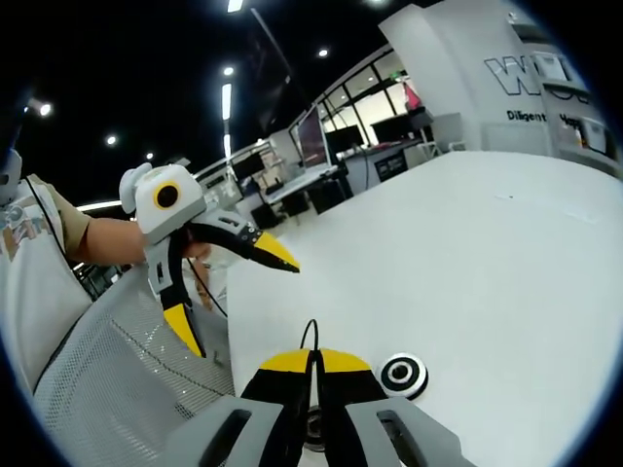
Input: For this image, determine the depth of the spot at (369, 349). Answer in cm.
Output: 18.1 centimeters
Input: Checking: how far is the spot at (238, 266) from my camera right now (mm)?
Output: 534 millimeters
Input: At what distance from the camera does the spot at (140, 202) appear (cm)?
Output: 13.6 centimeters
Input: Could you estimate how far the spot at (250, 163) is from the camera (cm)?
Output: 327.4 centimeters
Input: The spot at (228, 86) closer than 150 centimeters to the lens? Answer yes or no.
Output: No
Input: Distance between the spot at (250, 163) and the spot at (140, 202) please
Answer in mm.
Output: 3563 millimeters
